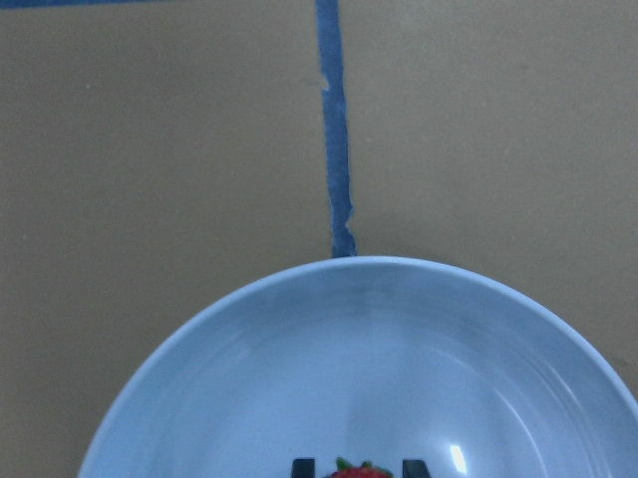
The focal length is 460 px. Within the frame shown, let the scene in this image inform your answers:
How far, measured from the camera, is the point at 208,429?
0.563 feet

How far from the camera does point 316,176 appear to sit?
0.185 meters

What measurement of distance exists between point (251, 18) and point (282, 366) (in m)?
0.142

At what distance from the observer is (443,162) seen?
186 millimetres

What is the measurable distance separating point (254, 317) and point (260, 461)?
0.056 m

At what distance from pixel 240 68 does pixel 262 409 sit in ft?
0.446

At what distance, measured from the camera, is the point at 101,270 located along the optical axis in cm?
18.0

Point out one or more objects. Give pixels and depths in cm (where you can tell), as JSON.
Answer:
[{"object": "plate", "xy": [369, 339], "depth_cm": 17.8}, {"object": "strawberry", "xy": [359, 470]}]

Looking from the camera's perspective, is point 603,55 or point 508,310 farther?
point 603,55

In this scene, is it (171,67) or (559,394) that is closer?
(559,394)

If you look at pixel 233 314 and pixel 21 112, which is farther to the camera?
pixel 21 112

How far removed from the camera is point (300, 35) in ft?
0.624

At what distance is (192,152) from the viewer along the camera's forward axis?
0.185 m

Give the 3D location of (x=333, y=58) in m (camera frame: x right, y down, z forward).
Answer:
(0.005, -0.074, 0.190)

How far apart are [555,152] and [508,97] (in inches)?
1.17

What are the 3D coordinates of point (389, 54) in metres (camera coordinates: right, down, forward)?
(0.028, -0.075, 0.189)

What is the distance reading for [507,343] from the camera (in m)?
0.170

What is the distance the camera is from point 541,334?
165 mm
